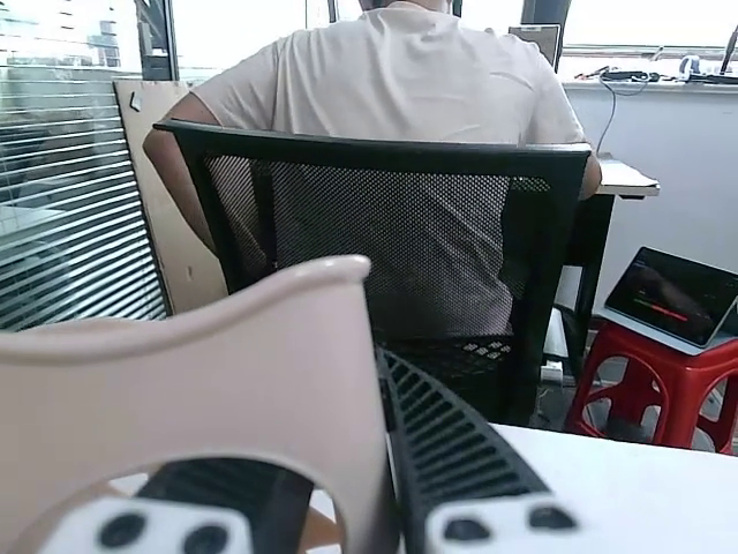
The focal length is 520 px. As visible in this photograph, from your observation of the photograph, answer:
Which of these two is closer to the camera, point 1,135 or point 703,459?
point 703,459

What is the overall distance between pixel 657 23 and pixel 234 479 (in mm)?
2086

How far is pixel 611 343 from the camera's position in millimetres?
1290

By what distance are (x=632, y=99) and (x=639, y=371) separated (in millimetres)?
895

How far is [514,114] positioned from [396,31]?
19.5 cm

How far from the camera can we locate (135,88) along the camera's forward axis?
0.995 meters

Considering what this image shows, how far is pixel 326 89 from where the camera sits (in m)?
0.695

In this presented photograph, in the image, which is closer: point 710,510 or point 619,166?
point 710,510

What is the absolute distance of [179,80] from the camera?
1132 mm

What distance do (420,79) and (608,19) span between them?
1430 millimetres

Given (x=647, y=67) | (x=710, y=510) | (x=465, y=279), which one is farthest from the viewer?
(x=647, y=67)

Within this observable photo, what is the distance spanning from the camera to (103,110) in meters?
0.952

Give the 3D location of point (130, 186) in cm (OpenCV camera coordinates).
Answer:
(-49.6, -18.0, 103.7)

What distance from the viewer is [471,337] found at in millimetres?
663

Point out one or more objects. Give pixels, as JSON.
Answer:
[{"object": "black mesh office chair", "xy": [381, 231]}, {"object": "red stool", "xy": [646, 369]}]

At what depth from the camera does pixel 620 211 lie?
1835 mm

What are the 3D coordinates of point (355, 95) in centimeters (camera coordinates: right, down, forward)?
(-3.3, -24.0, 68.8)

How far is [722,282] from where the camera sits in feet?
3.735
